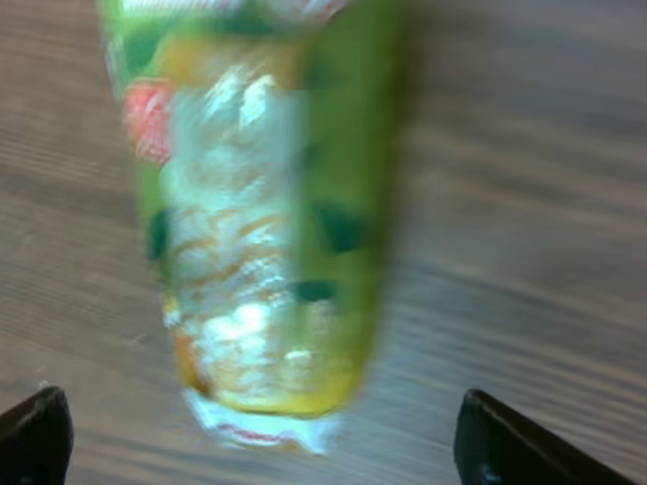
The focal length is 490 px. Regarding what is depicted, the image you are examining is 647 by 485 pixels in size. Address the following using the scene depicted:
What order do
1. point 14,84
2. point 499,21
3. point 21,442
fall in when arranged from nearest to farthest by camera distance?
point 21,442
point 499,21
point 14,84

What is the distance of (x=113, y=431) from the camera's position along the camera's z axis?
18.6cm

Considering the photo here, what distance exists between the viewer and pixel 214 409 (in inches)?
4.81

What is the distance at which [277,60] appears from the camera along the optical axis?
0.289ft

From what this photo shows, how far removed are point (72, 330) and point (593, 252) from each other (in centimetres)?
16.8

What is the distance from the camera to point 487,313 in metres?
0.142

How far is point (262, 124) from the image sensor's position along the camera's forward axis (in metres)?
0.092

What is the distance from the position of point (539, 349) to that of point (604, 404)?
0.95 inches

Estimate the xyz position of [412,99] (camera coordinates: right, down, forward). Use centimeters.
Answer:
(2.2, -3.6, 12.4)

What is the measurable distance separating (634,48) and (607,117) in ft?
0.049

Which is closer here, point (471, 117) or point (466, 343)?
point (471, 117)

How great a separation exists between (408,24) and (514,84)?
0.029 meters

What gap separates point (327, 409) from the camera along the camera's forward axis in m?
0.121

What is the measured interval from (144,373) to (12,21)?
12.3 cm

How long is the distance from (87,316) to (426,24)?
0.470 ft

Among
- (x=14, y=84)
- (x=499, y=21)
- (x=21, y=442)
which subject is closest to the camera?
(x=21, y=442)

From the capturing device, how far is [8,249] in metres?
0.162

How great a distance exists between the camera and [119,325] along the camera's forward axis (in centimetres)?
16.6

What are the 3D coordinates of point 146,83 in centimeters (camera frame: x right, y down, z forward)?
(-3.5, -3.1, 9.1)

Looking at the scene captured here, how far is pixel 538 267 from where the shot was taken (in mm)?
135

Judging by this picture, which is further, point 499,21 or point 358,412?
point 358,412

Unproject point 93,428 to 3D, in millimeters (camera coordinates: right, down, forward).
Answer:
(-93, 76, 187)

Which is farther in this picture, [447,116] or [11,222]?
[11,222]
